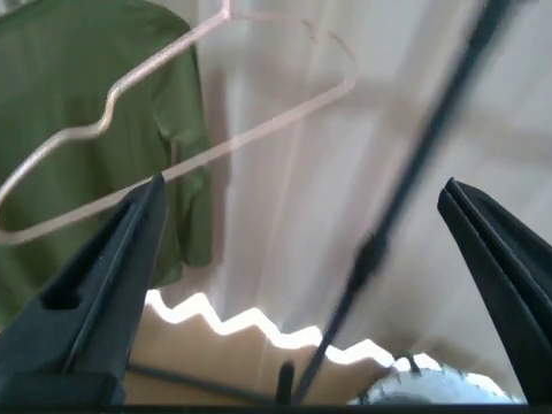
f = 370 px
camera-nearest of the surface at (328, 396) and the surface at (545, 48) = The surface at (545, 48).
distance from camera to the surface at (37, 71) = 42.4 centimetres.
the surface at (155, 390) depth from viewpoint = 101.6 centimetres.
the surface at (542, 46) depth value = 51.4 centimetres.
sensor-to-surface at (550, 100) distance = 57.2 centimetres.
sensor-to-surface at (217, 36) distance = 55.2 centimetres.
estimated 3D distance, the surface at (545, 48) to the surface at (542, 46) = 0.7 centimetres.
